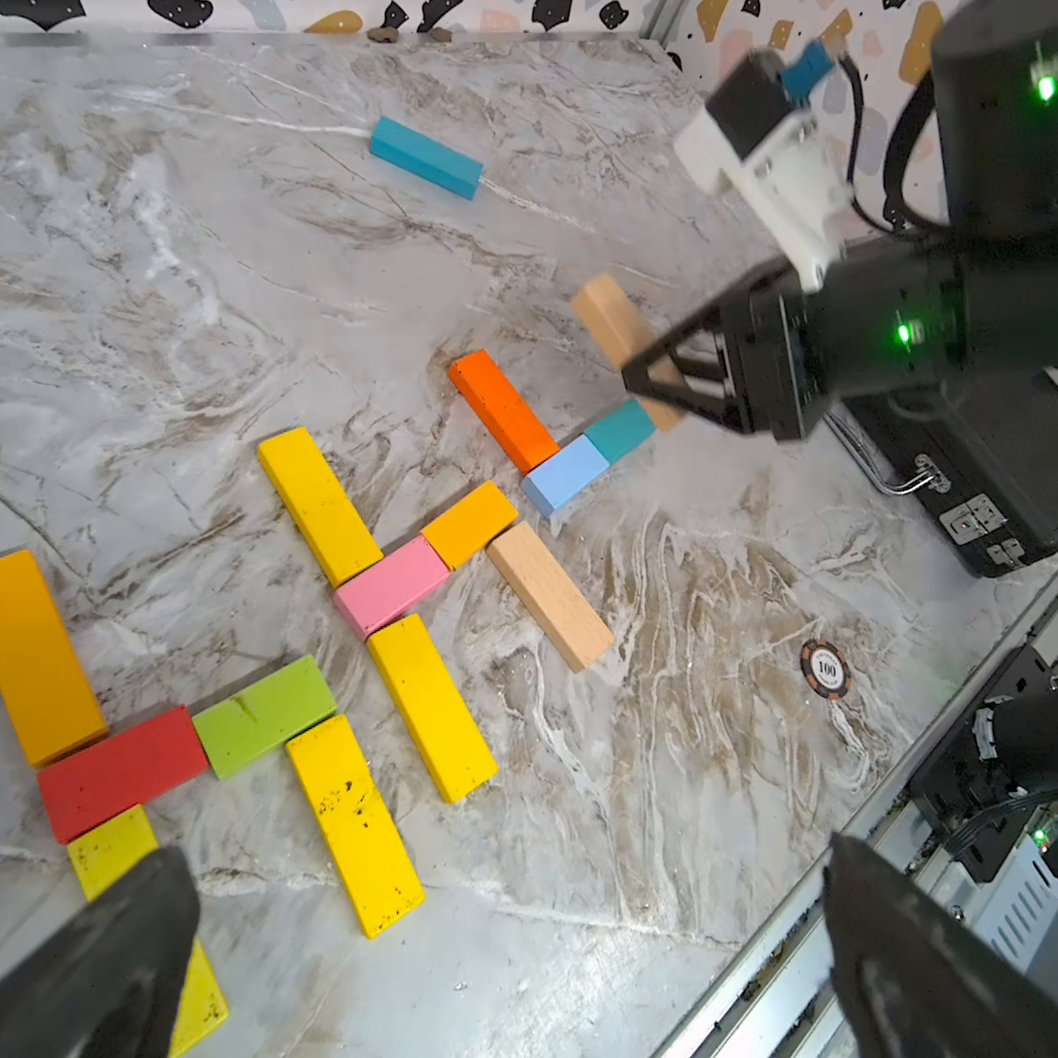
Measured side to side, is the green block at <288, 702> larger than 0.6 inches? (yes/no) -> yes
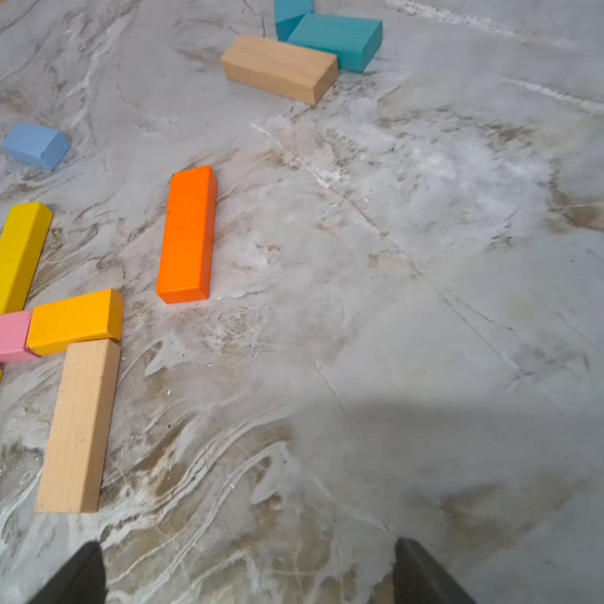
Measured side to side, is the small orange block at <192, 199> larger than 0.51 inches? (yes/no) -> yes
